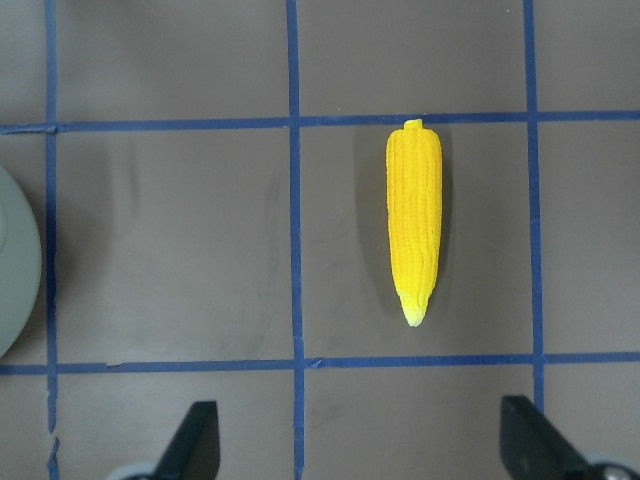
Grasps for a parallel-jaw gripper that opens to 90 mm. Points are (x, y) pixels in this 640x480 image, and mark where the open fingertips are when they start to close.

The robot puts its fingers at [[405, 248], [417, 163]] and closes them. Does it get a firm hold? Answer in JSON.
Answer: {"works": false, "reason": "too_narrow"}

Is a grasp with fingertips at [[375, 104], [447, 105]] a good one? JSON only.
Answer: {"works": false, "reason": "misses"}

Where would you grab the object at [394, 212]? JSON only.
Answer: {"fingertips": [[376, 224], [447, 223]]}

